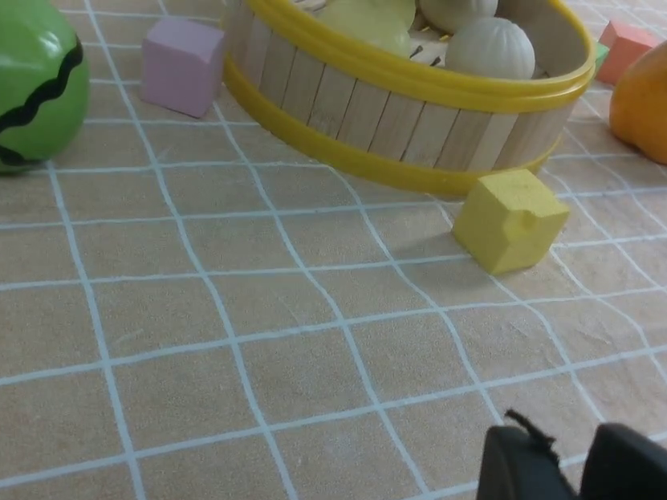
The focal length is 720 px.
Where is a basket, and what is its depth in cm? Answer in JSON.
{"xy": [420, 127], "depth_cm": 35.6}
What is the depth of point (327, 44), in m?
0.344
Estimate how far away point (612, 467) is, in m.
0.104
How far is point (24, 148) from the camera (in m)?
0.285
